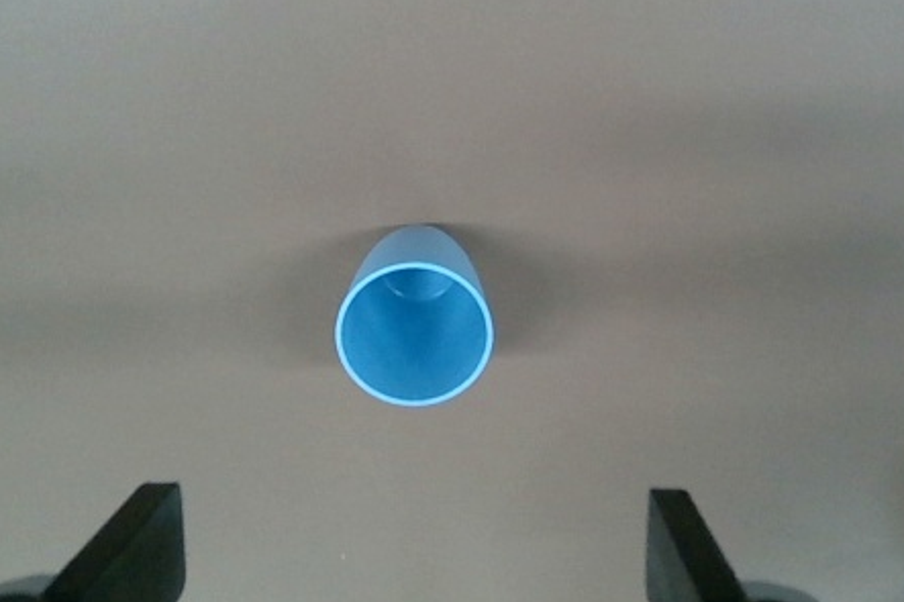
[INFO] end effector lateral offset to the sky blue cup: Left 2.3 cm.
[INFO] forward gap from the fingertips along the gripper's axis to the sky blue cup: 30.5 cm.
